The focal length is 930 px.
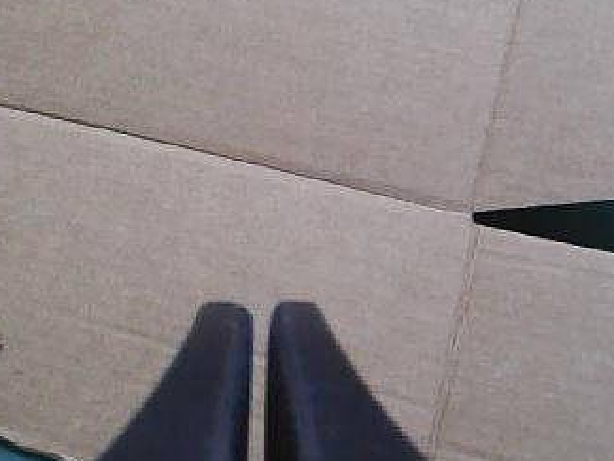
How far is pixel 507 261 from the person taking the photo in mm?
278

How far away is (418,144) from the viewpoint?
29.1cm

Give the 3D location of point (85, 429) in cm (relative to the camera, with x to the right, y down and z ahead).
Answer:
(-6.3, 5.7, 27.2)

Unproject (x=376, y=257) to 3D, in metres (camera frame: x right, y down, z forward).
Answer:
(0.021, 0.008, 0.282)

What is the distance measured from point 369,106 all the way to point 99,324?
0.351 ft

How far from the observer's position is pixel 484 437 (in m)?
0.262

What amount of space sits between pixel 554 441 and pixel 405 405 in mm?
39

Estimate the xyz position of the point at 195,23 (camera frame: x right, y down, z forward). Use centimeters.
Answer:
(-3.7, -6.9, 30.7)

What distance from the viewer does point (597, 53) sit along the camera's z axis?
290mm

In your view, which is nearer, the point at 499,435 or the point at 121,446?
the point at 121,446

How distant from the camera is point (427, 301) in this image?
275 millimetres

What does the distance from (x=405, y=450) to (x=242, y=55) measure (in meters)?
0.230

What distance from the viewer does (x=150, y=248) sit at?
0.290 meters

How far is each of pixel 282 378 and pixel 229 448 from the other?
14 mm

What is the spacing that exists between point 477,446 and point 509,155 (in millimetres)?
85

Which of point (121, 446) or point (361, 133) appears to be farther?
point (361, 133)

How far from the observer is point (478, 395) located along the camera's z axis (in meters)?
0.266

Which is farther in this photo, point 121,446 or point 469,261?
point 469,261

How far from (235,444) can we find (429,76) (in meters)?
0.221

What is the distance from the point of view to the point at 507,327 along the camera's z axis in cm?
27.2

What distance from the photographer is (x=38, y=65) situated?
1.012ft
